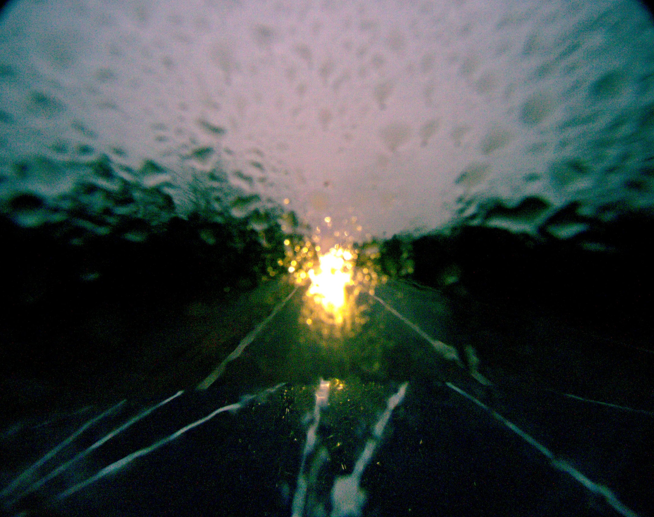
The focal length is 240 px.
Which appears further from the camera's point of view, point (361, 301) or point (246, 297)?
point (246, 297)

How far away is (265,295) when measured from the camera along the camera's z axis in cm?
1282

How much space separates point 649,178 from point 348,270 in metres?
24.2

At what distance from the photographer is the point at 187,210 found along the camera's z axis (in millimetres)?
21059

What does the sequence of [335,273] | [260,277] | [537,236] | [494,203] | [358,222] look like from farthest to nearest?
[335,273], [260,277], [537,236], [494,203], [358,222]

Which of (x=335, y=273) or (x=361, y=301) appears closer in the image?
(x=361, y=301)

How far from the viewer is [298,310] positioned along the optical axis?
26.0 ft

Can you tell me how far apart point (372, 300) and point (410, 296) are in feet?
7.16

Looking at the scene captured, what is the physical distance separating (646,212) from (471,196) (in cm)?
668

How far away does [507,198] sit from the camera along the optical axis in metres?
12.3

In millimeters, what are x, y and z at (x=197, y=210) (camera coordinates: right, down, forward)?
(-11924, -4320, 22114)

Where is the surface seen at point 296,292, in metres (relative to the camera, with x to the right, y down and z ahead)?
(-1.51, 1.74, 12.04)

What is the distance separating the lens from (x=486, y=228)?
13.8 metres

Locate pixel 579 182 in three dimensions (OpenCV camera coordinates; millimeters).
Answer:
(8704, -2599, 8412)

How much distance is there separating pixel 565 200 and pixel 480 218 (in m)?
4.93

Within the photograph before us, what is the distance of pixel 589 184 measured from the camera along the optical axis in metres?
8.40

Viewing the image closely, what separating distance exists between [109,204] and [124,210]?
23.6 feet

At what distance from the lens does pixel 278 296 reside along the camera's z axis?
11.4m

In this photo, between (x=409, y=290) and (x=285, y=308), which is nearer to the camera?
(x=285, y=308)

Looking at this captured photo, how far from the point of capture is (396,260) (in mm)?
32707

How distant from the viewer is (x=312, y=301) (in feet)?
31.2

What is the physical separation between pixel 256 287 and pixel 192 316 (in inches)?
314

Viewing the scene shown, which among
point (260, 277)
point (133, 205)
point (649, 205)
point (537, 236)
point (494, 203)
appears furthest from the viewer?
point (133, 205)
